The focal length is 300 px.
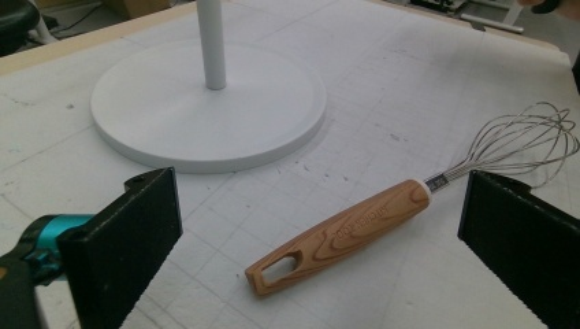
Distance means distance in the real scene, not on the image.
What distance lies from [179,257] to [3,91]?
0.814 ft

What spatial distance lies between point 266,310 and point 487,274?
0.133 metres

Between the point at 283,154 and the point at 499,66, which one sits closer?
the point at 283,154

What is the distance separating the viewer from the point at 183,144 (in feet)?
0.719

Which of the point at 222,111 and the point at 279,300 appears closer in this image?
the point at 279,300

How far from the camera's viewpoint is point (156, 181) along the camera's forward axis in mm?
84

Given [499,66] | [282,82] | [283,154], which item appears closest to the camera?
[283,154]

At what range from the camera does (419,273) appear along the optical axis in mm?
173

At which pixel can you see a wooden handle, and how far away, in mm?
(346,232), 167 mm

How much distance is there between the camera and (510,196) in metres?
0.078

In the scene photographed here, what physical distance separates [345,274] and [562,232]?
0.118m

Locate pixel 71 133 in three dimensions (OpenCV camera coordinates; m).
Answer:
(-0.173, -0.024, 0.233)

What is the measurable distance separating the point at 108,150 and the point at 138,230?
0.182m

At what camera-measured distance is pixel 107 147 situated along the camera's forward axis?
0.739 ft

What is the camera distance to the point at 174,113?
0.246 meters

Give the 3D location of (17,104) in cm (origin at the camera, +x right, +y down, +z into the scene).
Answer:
(-23.5, -5.1, 25.3)

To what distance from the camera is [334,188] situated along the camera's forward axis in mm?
215

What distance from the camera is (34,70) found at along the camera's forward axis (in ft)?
0.964
